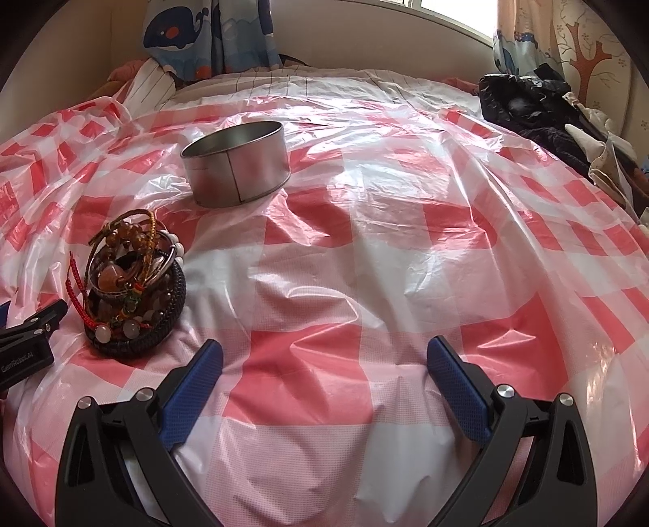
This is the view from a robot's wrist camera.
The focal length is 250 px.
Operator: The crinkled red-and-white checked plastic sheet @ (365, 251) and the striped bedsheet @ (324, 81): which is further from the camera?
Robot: The striped bedsheet
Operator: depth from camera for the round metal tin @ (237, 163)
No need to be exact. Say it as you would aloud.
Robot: Seventeen centimetres
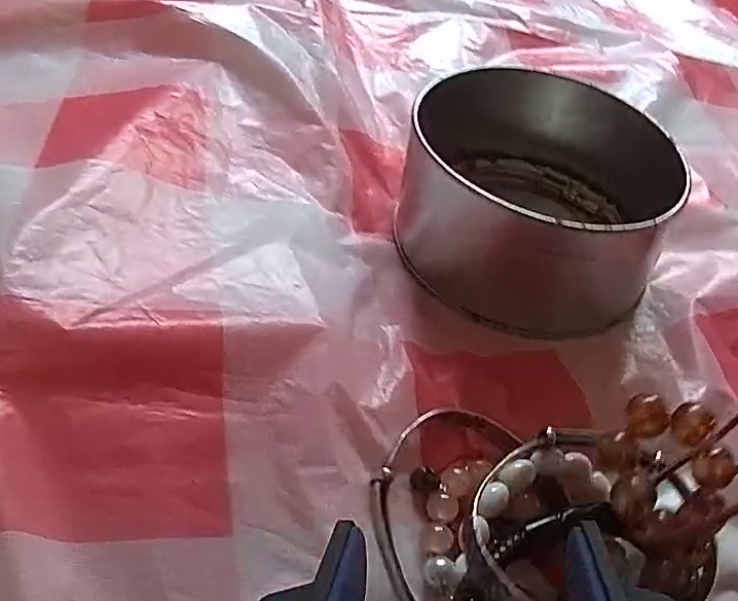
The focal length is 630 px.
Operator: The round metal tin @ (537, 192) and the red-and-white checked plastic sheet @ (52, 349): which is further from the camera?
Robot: The round metal tin
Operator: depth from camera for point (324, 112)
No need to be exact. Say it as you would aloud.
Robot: Twenty-five centimetres
